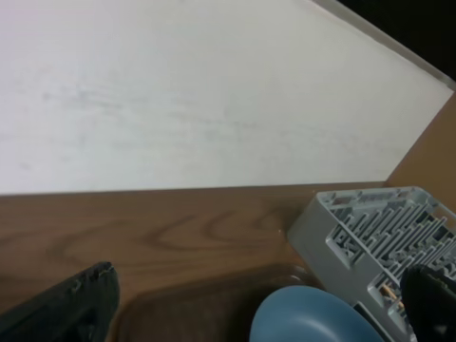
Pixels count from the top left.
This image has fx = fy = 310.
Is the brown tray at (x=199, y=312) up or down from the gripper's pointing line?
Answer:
down
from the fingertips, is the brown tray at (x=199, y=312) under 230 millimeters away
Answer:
nope
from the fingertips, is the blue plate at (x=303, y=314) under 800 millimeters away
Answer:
yep
